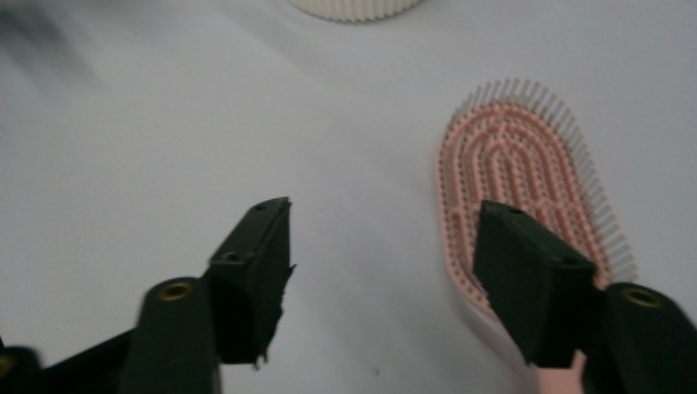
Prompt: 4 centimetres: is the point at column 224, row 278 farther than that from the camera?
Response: Yes

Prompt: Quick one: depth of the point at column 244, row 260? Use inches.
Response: The point at column 244, row 260 has a depth from the camera of 2.7 inches.

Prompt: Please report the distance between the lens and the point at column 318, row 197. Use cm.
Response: The point at column 318, row 197 sits 20.0 centimetres from the camera.

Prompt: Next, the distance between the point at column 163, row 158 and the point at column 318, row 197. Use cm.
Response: The segment joining the point at column 163, row 158 and the point at column 318, row 197 has a length of 10.7 centimetres.

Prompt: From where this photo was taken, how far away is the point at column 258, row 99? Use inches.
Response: The point at column 258, row 99 lies at roughly 9.6 inches from the camera.

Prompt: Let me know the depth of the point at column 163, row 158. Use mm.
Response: The point at column 163, row 158 has a depth from the camera of 227 millimetres.

